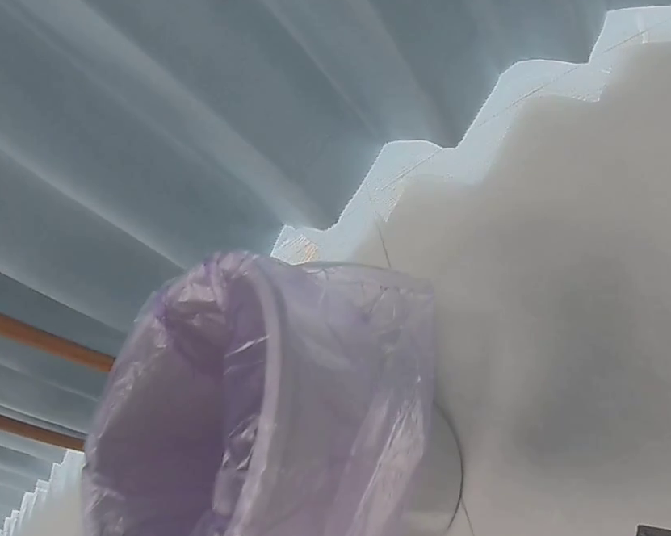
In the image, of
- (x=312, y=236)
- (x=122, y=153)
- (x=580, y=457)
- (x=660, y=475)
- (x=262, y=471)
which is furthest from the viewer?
(x=312, y=236)

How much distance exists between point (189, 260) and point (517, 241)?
434mm

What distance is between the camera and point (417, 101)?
1.607 feet

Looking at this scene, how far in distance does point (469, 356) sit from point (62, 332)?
0.675m

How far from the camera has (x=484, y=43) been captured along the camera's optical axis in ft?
1.667

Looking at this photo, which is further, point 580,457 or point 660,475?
point 580,457

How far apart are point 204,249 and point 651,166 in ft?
1.874

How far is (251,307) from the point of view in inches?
9.70

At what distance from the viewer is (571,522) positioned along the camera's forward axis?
0.245 metres

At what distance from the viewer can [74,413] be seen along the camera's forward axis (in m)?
0.801

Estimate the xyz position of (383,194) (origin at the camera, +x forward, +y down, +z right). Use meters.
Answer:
(0.621, -0.109, 0.069)

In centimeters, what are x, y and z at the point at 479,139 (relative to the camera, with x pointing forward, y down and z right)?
(54.9, -18.3, 19.0)

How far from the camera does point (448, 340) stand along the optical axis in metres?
0.416

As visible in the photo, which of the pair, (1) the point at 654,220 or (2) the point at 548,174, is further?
(2) the point at 548,174

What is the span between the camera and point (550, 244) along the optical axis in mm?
391

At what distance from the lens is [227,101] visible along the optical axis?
473 millimetres

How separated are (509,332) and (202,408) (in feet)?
0.920

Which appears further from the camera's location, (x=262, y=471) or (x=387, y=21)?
(x=387, y=21)

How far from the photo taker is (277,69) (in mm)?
502

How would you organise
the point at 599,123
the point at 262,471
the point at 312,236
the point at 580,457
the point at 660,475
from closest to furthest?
the point at 262,471 → the point at 660,475 → the point at 580,457 → the point at 599,123 → the point at 312,236

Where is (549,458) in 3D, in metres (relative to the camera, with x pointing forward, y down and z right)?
(0.284, 0.153, 0.170)

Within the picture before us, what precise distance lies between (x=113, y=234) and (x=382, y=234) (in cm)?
42.4

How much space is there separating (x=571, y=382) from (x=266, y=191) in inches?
17.97
